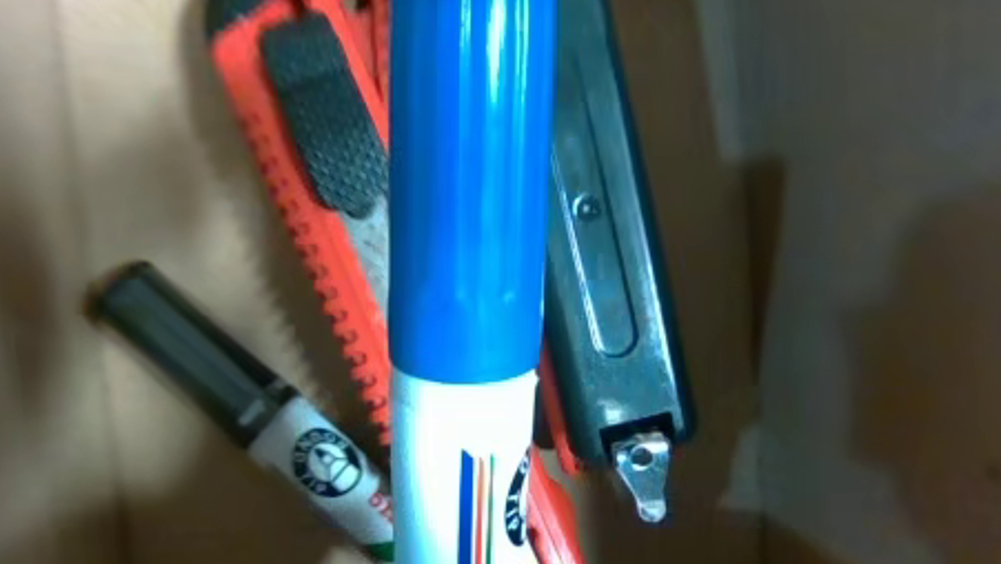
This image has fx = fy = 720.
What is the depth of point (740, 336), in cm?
14.2
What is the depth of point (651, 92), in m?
0.137
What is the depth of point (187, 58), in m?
0.138
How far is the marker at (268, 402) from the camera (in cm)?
12.9
